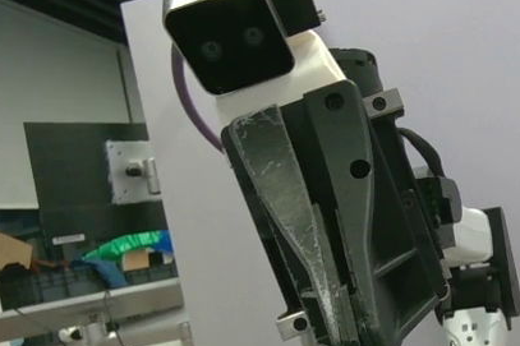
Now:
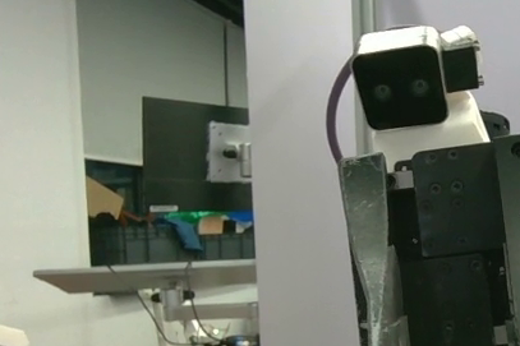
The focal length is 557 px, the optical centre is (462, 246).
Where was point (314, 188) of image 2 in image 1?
[228, 193]
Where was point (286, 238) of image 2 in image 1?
[207, 249]
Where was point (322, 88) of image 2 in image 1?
hidden
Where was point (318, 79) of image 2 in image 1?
hidden
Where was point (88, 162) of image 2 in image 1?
out of view
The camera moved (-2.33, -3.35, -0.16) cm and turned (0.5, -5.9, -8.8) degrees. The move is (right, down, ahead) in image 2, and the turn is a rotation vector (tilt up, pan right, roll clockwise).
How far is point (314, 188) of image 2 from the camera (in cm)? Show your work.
Same point in image 1: (228, 193)
Lens distortion: small
With the camera's turn undone = (228, 193) rotated by (-0.5, 5.9, 8.8) degrees = (303, 170)
Shift in y = 170 - 188 = -18 px
Pixels from centre = 170 - 246 = -76 px
Depth = (focal length · move down - pixels from centre · move ahead) / shift = (557 · (-3.35) - (-76) · (-0.16)) / (-18) = (-1865.95 - 12.16) / (-18) = -1878.11 / (-18) = 104.3 cm
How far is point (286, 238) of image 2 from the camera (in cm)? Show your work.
Same point in image 1: (207, 249)
Lens distortion: small
With the camera's turn undone = (207, 249) rotated by (-0.5, 5.9, 8.8) degrees = (275, 220)
Shift in y = 220 - 238 = -18 px
Pixels from centre = 220 - 246 = -26 px
Depth = (focal length · move down - pixels from centre · move ahead) / shift = (557 · (-3.35) - (-26) · (-0.16)) / (-18) = (-1865.95 - 4.16) / (-18) = -1870.11 / (-18) = 103.9 cm
